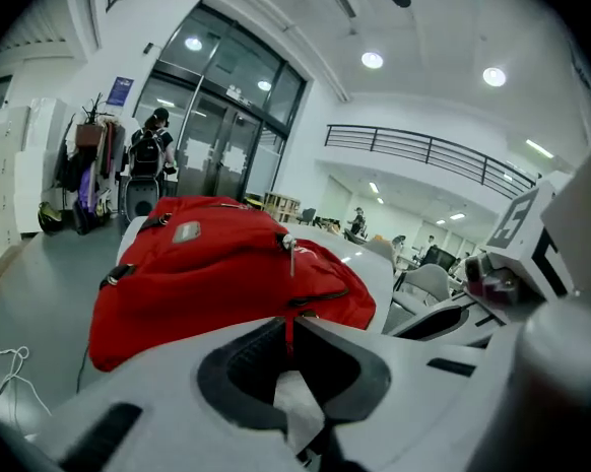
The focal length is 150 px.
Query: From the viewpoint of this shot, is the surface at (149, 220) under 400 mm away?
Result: yes
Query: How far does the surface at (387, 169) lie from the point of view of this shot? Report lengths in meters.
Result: 3.579 m
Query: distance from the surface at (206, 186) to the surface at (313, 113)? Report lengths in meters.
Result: 3.592 m
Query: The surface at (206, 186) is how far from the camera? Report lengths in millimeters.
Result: 2877 mm
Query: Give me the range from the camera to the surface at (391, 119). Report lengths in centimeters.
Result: 339.7 cm
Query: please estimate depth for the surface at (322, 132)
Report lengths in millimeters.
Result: 4394 mm
